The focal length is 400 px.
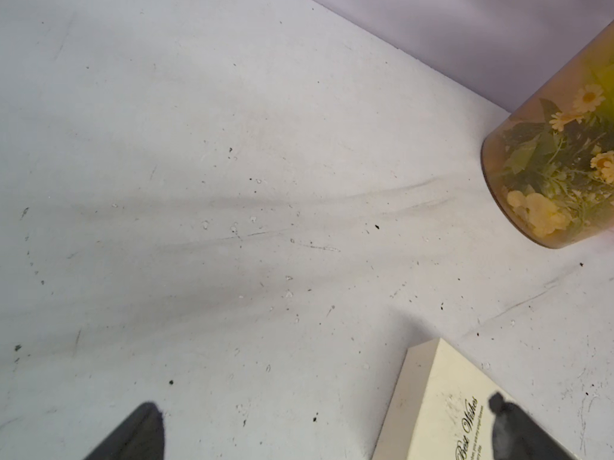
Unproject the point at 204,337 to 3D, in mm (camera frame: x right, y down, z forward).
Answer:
(-59, 58, 244)

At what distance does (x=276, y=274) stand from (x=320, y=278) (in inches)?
1.29

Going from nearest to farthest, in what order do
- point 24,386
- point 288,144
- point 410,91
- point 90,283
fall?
point 24,386 < point 90,283 < point 288,144 < point 410,91

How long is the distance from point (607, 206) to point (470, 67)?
0.768ft

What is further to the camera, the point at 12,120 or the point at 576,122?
the point at 576,122

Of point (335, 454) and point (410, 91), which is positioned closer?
point (335, 454)

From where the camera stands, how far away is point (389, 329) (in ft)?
0.975

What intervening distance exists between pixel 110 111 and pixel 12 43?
0.235 ft

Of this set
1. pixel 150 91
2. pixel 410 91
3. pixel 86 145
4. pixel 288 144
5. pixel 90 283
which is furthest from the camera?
pixel 410 91

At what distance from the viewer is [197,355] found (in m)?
0.239

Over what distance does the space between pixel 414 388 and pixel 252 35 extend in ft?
1.001

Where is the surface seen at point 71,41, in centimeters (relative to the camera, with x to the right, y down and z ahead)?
(-16.4, -12.5, 28.5)

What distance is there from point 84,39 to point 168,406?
0.790 feet

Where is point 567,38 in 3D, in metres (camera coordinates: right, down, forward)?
(0.313, -0.216, 0.448)

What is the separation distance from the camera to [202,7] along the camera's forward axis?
0.350 metres

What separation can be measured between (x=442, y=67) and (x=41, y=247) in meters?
0.461

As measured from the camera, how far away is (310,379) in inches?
10.20

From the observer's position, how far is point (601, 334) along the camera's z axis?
1.302 feet

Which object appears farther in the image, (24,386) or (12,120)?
(12,120)

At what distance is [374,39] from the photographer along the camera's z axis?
0.441 m

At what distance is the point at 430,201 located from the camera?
0.372 m

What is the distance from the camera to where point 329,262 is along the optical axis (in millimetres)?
300

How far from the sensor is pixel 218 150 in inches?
11.75
